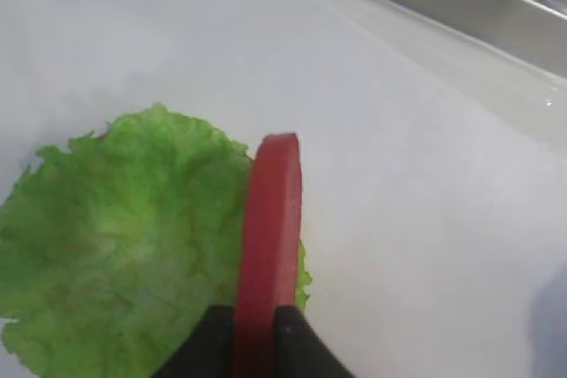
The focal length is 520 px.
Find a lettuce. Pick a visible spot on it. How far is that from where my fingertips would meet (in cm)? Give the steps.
Where the fingertips would meet: pixel (253, 346), depth ≈ 12.2 cm
Lettuce: pixel (113, 255), depth ≈ 19.1 cm
Forward = object depth - fingertip depth = 19.1 - 12.2 = 6.9 cm
Right of the fingertips ≈ -5.1 cm
Down from the fingertips ≈ -1.9 cm
Straight-line distance = sqrt(forward^2 + right^2 + down^2) = sqrt(6.9^2 + (-5.1)^2 + (-1.9)^2) = 8.8 cm
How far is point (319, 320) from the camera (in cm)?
20.4
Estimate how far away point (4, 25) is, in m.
0.204
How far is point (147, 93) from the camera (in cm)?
20.0
